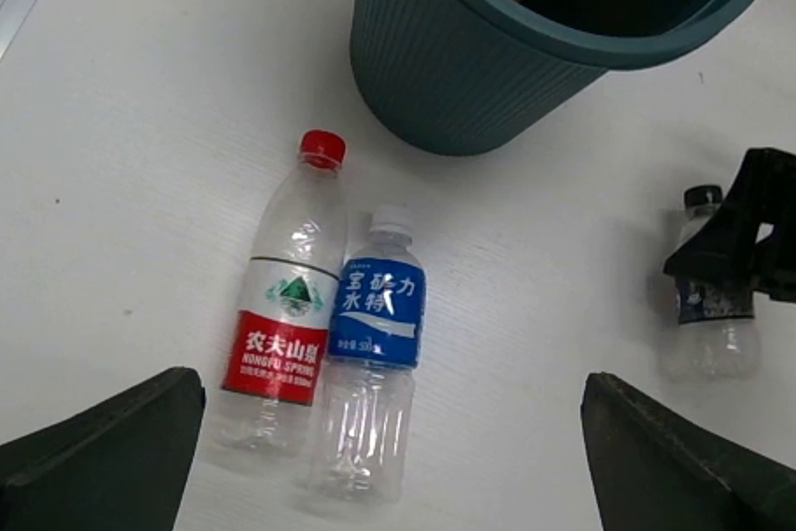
In the frame, is the blue-labelled bottle seen at 381,297 left or right of the gripper jaws?
left
As seen in the frame, should the blue-labelled bottle seen at 381,297 be carried up or down to reach the red-labelled bottle seen at 263,405?
down
Which way should the gripper move sideways to line up with the red-labelled bottle seen at 263,405, left or right?
left
